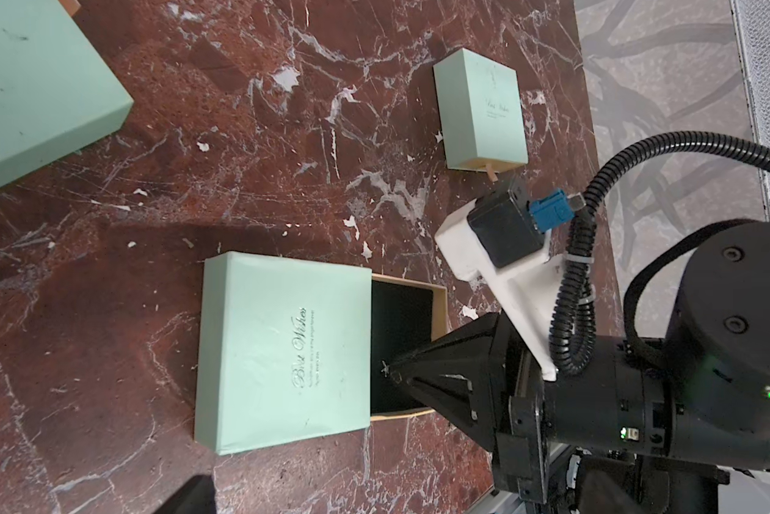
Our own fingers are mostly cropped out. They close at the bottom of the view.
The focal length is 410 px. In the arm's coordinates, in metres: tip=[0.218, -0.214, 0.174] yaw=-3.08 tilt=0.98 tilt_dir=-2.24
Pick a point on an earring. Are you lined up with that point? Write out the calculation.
Earring: at (385, 370)
Spot straight below the gripper: (173, 419)
Error right in the picture: about 0.125 m
Error up in the picture: about 0.019 m
Picture right, in the arm's axes = (cos(yaw), sin(yaw)) = (cos(-3.08), sin(-3.08)) = (-0.998, -0.062)
Picture up, in the arm's axes = (-sin(yaw), cos(yaw)) = (0.062, -0.998)
Move = error right * picture right + error up * picture up = 0.125 * (-0.998, -0.062) + 0.019 * (0.062, -0.998) = (-0.124, -0.027) m
Goal = tip + move = (0.218, -0.214) + (-0.124, -0.027) = (0.094, -0.241) m
Distance to move = sqrt((-0.124)^2 + (-0.027)^2) = 0.127 m
Lined up (within 0.02 m)? 0.127 >= 0.02, so no
